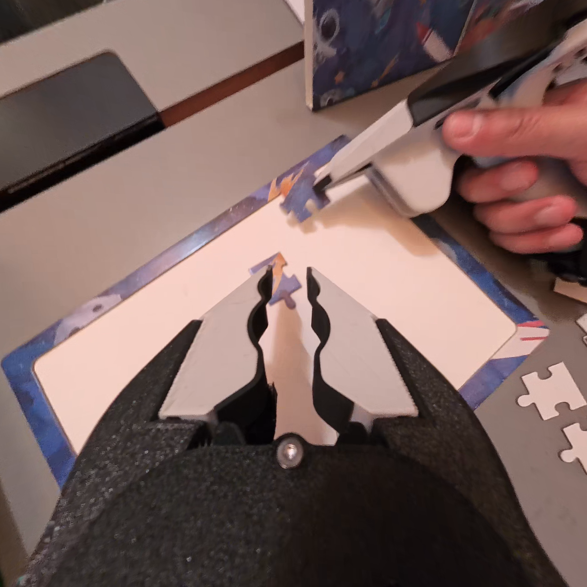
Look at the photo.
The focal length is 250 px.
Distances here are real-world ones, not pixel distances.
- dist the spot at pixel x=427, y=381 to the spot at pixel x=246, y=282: 0.081 metres
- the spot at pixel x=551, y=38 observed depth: 0.101 metres
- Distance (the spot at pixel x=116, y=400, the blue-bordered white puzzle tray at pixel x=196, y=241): 0.141 metres
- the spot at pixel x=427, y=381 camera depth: 0.071 metres
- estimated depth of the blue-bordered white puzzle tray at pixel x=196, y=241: 0.186 metres
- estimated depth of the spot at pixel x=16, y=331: 0.168 metres
